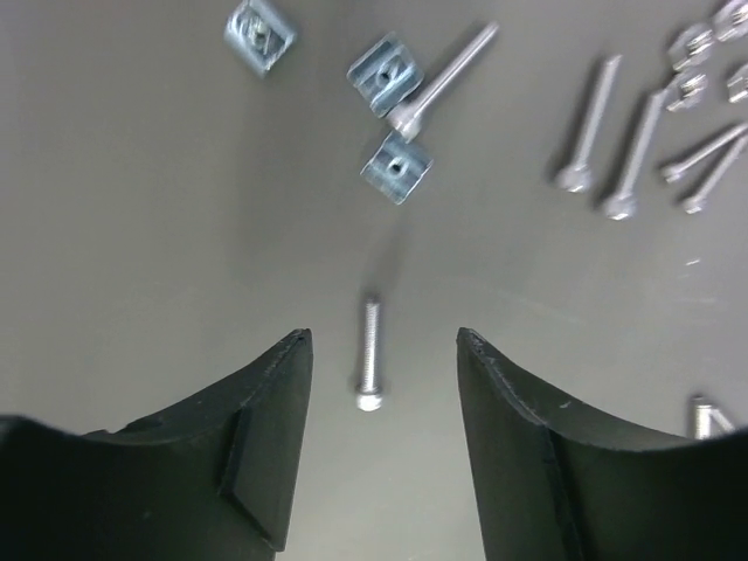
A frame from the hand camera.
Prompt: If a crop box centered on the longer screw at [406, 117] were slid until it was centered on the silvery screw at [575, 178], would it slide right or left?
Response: right

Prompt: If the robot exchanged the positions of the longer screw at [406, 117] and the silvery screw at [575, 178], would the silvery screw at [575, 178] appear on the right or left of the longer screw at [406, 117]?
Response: left

